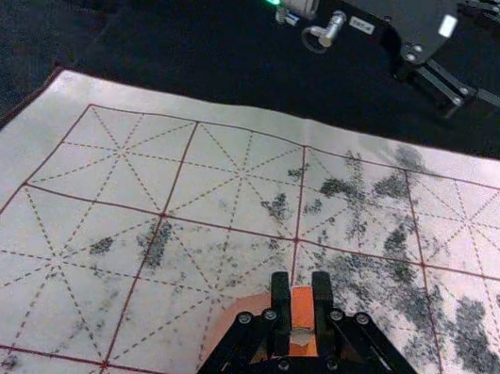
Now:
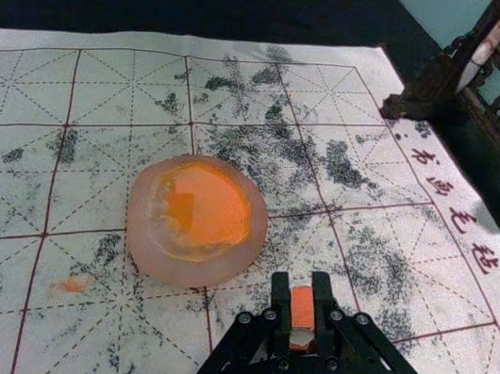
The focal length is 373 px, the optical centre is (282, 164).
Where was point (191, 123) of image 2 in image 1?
[296, 240]
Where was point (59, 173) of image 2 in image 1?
[141, 281]
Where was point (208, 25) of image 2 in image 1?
[335, 110]
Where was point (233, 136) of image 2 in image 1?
[342, 266]
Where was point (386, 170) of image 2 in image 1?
out of view
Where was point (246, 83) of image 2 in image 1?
[367, 192]
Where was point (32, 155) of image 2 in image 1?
[119, 250]
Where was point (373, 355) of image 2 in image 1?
on the gripper
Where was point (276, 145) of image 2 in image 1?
[393, 291]
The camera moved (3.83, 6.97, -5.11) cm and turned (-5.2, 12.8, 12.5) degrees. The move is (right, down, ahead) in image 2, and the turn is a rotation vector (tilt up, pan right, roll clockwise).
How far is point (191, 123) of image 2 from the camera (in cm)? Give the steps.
Match in image 1: (296, 240)
Lens distortion: small
Without the rotation = (296, 240) rotated by (5.2, -12.8, -12.5) degrees = (225, 210)
Disparity in y = 210 − 123 = 87 px
Pixels from centre = 210 − 164 = 46 px
Depth = (focal length × move down − pixels from centre × move ahead) / disparity = (373 × 6.97 − 46 × (-5.11)) / 87 = (2599.81 − (-235.06)) / 87 = 2834.87 / 87 = 32.6 cm
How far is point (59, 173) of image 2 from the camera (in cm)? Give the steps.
Match in image 1: (141, 281)
Lens distortion: small
Without the rotation = (141, 281) rotated by (5.2, -12.8, -12.5) degrees = (71, 295)
Disparity in y = 295 − 173 = 122 px
Pixels from centre = 295 − 164 = 131 px
Depth = (focal length × move down − pixels from centre × move ahead) / disparity = (373 × 6.97 − 131 × (-5.11)) / 122 = (2599.81 − (-669.41)) / 122 = 3269.22 / 122 = 26.8 cm
